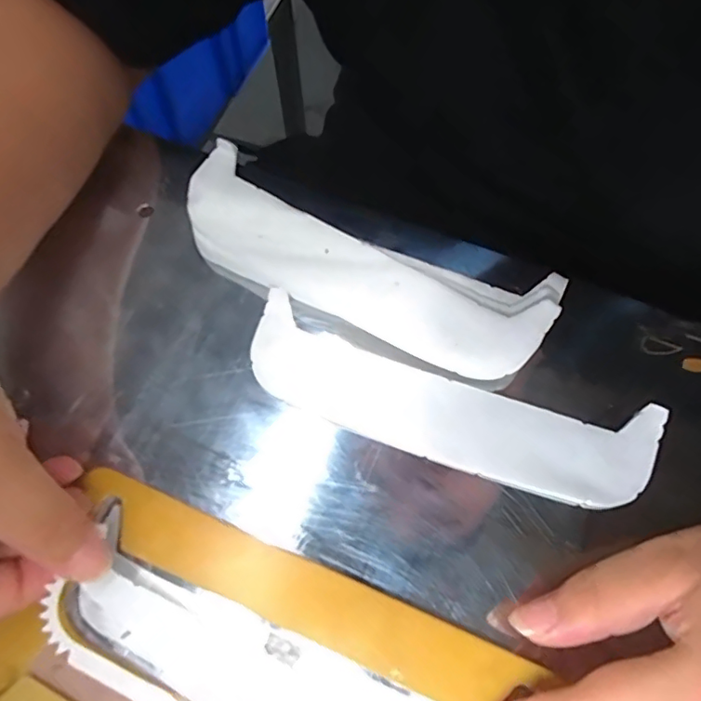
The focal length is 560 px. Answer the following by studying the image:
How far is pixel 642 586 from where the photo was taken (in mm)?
199

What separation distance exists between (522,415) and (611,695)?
0.118 m

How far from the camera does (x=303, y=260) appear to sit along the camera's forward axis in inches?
11.11

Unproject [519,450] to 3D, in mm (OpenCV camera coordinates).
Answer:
(78, 46, 257)

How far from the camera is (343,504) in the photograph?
9.89 inches

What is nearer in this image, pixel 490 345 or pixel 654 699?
pixel 654 699

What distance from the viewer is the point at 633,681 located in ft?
0.567

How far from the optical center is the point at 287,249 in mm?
284

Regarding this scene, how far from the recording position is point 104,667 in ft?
0.703

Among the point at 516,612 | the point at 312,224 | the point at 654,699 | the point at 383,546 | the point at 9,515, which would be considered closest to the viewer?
the point at 654,699

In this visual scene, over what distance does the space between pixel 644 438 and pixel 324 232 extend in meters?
0.184

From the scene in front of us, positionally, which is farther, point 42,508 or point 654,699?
point 42,508

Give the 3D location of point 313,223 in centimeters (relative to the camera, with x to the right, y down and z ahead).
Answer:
(-1.9, -6.6, 29.1)

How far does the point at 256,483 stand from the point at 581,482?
0.148m

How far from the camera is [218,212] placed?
292 millimetres

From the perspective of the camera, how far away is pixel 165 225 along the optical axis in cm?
31.8

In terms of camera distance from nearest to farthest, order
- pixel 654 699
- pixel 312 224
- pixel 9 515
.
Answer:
pixel 654 699 < pixel 9 515 < pixel 312 224

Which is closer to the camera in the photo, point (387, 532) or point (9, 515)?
point (9, 515)

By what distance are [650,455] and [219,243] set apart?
0.760 ft

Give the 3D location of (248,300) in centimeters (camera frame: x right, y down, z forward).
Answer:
(-5.4, -2.6, 29.6)

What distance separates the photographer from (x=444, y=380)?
0.271 metres

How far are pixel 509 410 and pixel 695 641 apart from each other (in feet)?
0.377

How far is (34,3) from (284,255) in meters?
0.192
